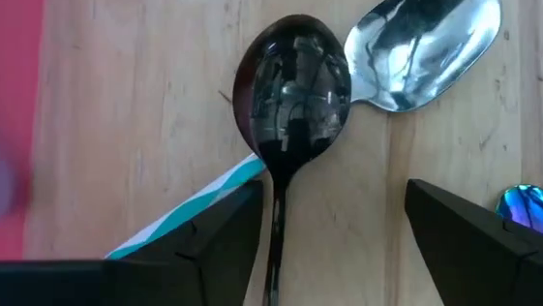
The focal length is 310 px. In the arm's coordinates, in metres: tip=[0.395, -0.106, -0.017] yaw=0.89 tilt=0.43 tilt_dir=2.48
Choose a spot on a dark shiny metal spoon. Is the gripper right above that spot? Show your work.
Dark shiny metal spoon: pixel (288, 103)
Going straight down, the gripper lands at: (332, 189)
Offset right in the image ≈ -0.014 m
Offset up in the image ≈ 0.025 m
Image right, in the arm's axes = (cos(yaw), sin(yaw)) = (cos(0.89), sin(0.89)) = (0.629, 0.777)
Image up, in the arm's axes = (-sin(yaw), cos(yaw)) = (-0.777, 0.629)
Move = offset right * image right + offset up * image up = -0.014 * (0.629, 0.777) + 0.025 * (-0.777, 0.629) = (-0.028, 0.005) m
Goal = tip + move = (0.395, -0.106) + (-0.028, 0.005) = (0.367, -0.101) m
Length of the move = sqrt((-0.028)^2 + 0.005^2) = 0.028 m
Lined up (within 0.02 m)? 0.028 >= 0.02, so no
